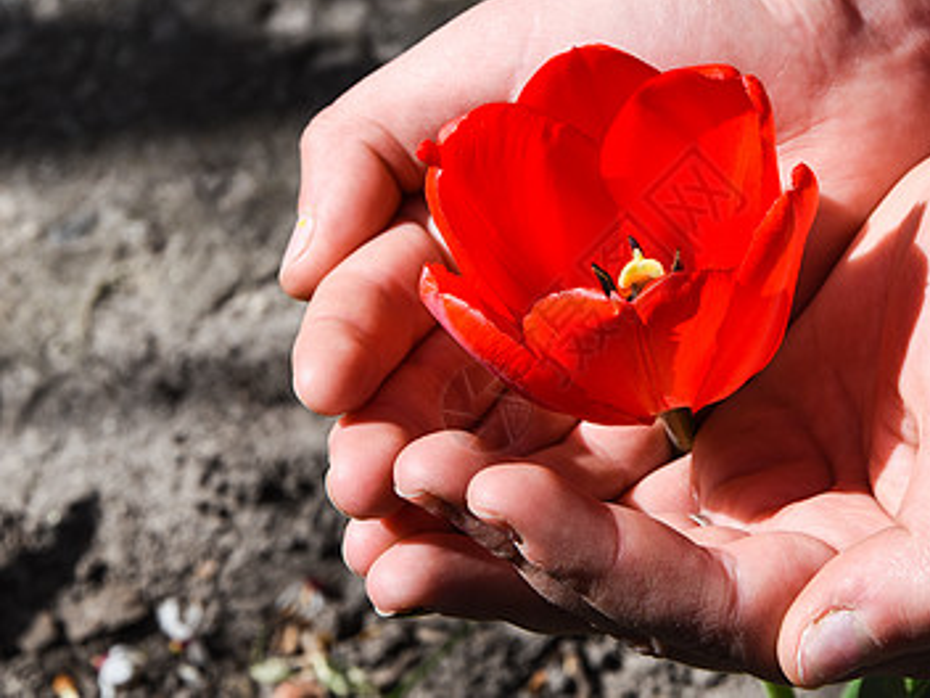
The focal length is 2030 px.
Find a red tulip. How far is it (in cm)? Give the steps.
Position in the image: (622, 220)
Endpoints: (442, 231), (807, 231)
Span in pixels = 807 − 442 = 365 px
Physical span ≈ 7.0 cm
Depth = focal length × physical span / span in pixels = 2030 × 7.0 / 365 = 38.9 cm
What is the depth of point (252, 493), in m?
0.540
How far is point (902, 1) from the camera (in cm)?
48.8
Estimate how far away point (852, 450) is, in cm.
40.7
